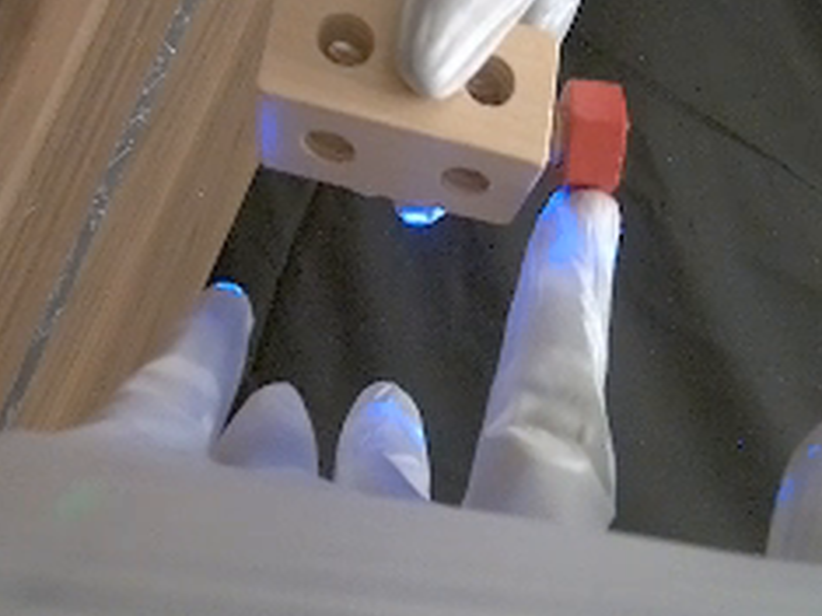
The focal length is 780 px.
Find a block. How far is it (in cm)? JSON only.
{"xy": [400, 96], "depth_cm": 13.9}
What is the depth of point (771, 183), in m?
0.71
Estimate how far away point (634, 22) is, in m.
0.70
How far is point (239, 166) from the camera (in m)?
0.59
